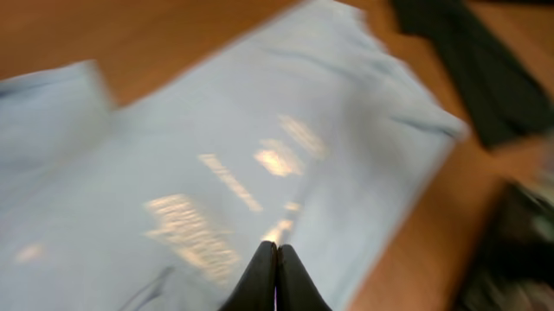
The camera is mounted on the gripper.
In the real scene, pixel 160,16 and pixel 478,136 are separated by 56.7 centimeters, point to point.
Depth comparison of pixel 74,280 and pixel 424,158: the farther is pixel 424,158.
Pixel 303,295 lies at a distance from pixel 28,177 of about 36.6 centimeters.
The camera sees pixel 28,177 at a depth of 30.2 centimeters.
The camera depth at pixel 303,295 is 6.0 centimeters.
Comparing pixel 478,136 with pixel 160,16, the nearer to the camera is pixel 160,16.
Pixel 74,280 and pixel 225,265 sit about 15.3 centimeters from each other.
